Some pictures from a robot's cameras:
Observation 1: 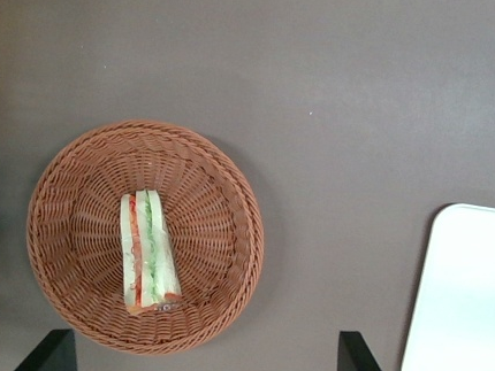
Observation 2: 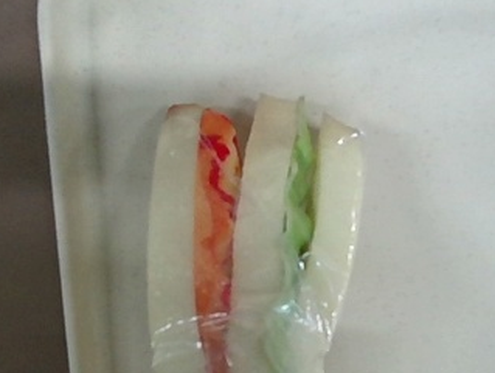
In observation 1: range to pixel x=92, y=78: 56.9 centimeters
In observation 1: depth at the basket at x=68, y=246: 58.6 centimeters
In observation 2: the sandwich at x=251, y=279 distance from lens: 13.3 centimeters
